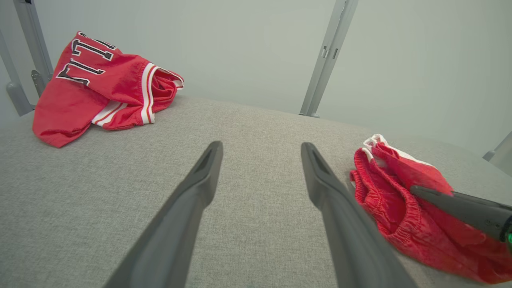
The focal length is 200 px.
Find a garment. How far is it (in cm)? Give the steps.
Pixel: (109, 89)
Opposite edges: (51, 79), (144, 123)
Size in pixels = sqrt((144 - 51)^2 + (123 - 79)^2) = 103 px
Physical size ≈ 16.3 cm
Distance = focal length * physical size / size in pixels = 200 * 16.3 / 103 = 31.7 cm
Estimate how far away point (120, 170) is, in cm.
23.1
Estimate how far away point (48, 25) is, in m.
0.616
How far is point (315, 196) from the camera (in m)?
0.085
